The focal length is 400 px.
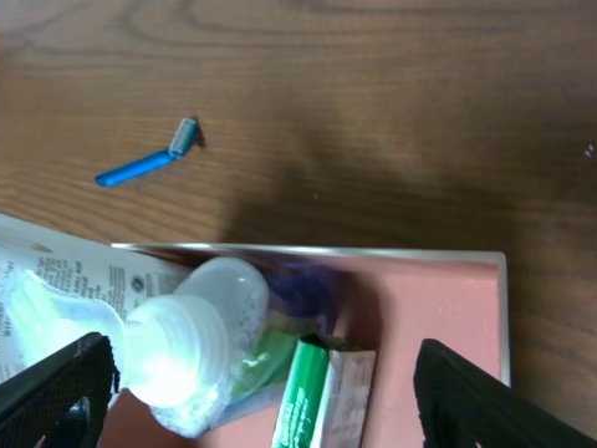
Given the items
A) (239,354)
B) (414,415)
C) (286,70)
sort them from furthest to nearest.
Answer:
(286,70) → (414,415) → (239,354)

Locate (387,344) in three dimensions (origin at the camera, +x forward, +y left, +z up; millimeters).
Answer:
(234, -50, -68)

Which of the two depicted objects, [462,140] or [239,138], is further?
[239,138]

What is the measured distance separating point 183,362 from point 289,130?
0.195 m

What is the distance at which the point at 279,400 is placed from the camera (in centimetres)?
21.6

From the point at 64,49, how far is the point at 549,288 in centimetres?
51.6

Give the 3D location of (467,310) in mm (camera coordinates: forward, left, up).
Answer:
(221, -88, -45)

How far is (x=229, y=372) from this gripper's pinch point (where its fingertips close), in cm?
6.8

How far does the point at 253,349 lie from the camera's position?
165 mm

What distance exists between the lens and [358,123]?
10.69 inches

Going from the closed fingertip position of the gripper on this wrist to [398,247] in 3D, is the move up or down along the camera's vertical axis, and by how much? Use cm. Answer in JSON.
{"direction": "up", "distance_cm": 2.1}

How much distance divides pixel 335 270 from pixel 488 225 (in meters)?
0.088

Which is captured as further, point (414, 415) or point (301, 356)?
point (414, 415)

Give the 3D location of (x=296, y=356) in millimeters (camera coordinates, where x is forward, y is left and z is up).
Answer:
(193, 1, -63)

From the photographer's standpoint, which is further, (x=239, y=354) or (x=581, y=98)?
(x=581, y=98)

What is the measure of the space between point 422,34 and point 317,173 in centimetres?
11.1

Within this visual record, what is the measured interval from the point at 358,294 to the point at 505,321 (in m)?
0.079

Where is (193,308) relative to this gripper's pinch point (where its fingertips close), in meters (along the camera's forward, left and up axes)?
(0.056, 0.030, 0.003)

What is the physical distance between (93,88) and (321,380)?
0.377 meters

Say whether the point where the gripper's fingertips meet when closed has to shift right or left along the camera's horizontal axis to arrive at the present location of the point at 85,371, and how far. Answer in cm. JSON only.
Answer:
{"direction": "left", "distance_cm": 3.4}

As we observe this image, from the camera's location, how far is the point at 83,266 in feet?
0.496

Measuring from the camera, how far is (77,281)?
0.484ft

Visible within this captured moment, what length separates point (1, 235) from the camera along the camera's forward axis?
0.128 metres

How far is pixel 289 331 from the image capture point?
0.192 metres

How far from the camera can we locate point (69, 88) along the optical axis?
0.423 meters

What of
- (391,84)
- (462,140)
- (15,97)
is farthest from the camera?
(15,97)

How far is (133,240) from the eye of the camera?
0.333m
